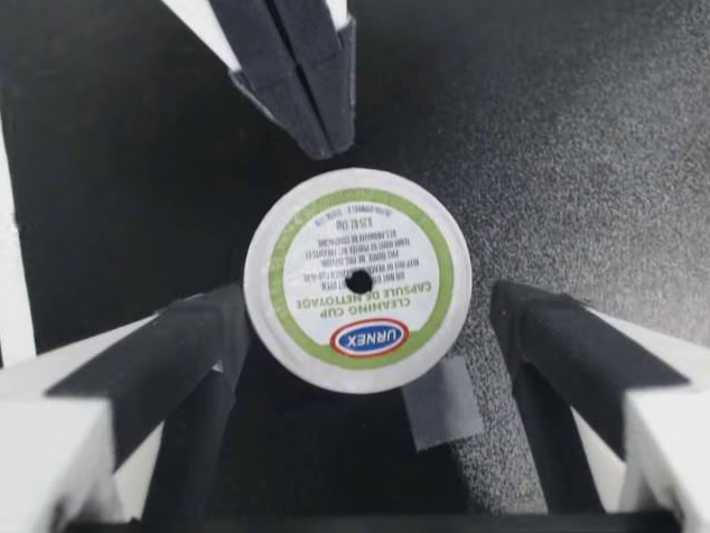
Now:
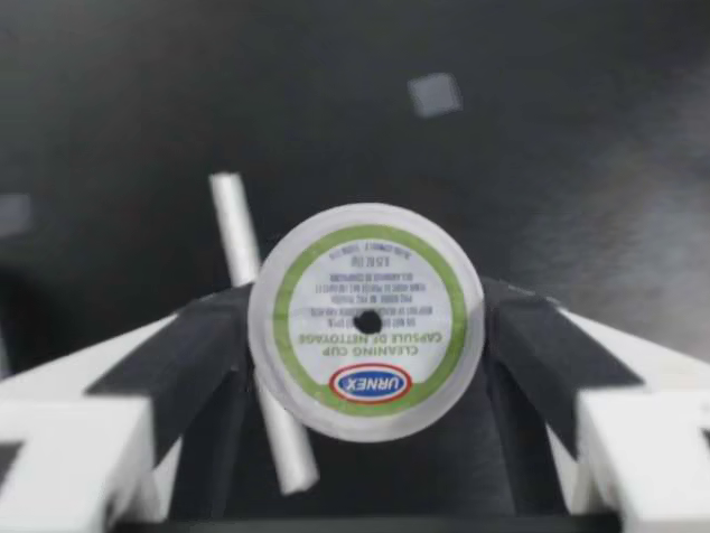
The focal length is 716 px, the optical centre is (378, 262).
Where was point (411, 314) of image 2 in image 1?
moved
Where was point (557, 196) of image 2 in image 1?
[470, 30]
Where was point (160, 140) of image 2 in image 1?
out of view
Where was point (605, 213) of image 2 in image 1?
[539, 56]
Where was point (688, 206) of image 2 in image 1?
[657, 51]
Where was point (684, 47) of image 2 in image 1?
out of view
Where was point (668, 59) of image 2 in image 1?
out of view
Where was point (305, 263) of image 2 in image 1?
moved
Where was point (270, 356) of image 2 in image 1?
moved
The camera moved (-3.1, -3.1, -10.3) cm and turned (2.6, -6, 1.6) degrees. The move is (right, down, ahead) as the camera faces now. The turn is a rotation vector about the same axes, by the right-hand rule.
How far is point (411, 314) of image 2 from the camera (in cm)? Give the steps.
In image 1: it moved, so can't triangulate
Depth by eye ≈ 11.4 cm
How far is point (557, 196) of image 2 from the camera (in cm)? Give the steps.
In image 1: (470, 30)
Lens distortion: small
Without the rotation = (470, 30) rotated by (-2.6, 6, -1.6) degrees = (540, 58)
Disparity in y = 58 - 196 = -138 px
Pixels from centre = 58 - 262 = -204 px
Depth = (focal length × move down - pixels from centre × move ahead) / disparity = (716 × (-3.1) - (-204) × (-10.3)) / (-138) = (-2219.6 - 2101.2) / (-138) = -4320.8 / (-138) = 31.3 cm
